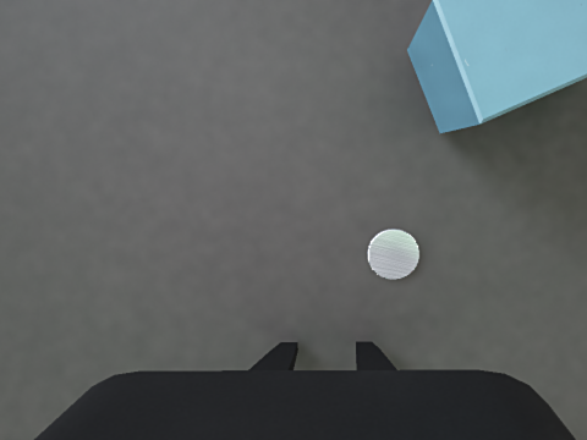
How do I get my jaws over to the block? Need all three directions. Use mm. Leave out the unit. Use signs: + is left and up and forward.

(-52, 102, -49)

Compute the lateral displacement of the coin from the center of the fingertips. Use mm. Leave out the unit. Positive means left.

-26

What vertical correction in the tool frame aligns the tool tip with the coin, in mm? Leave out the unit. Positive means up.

39

